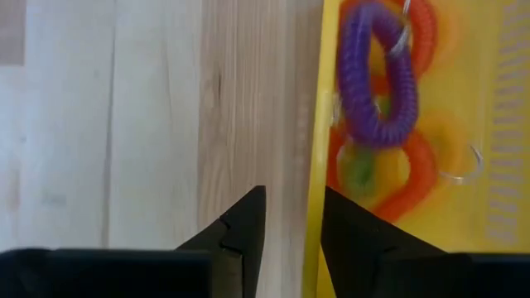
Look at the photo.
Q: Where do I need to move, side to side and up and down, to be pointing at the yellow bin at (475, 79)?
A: 10 cm right, 4 cm up
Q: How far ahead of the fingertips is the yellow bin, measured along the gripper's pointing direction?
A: 5 cm
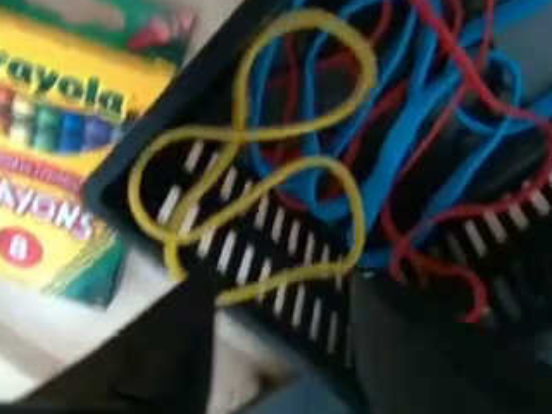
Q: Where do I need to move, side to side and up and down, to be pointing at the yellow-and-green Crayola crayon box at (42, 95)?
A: 7 cm left, 2 cm up
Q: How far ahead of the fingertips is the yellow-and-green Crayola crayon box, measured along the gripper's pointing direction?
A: 7 cm
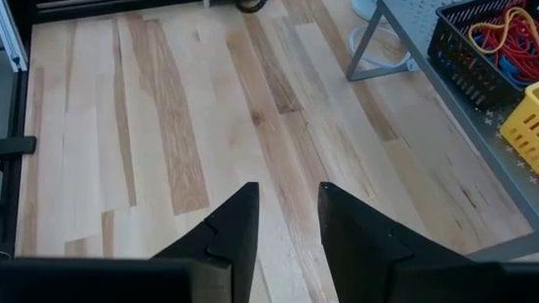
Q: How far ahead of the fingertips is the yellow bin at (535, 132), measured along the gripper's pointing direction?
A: 16 cm
